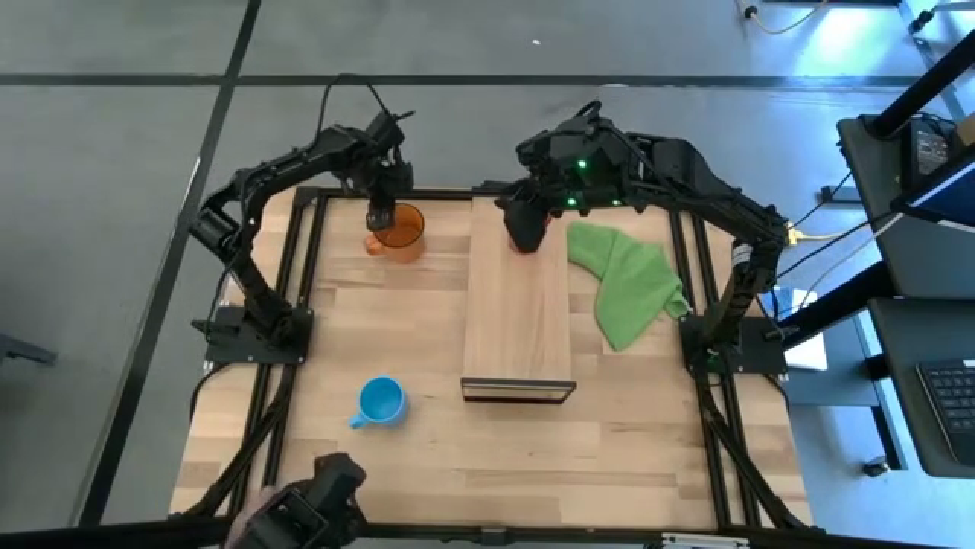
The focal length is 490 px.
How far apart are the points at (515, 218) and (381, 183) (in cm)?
43.1
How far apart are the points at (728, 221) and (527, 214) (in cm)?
25.0
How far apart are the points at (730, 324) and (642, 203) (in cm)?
41.3
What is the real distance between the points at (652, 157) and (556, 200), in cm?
13.2
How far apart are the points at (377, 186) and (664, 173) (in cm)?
59.1
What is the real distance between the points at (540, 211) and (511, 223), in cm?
5.6
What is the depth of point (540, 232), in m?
0.638
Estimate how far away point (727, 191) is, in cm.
59.2
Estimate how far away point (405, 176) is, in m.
0.969
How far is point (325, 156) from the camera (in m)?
0.794
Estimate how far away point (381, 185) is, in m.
0.955
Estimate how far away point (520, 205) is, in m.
0.622
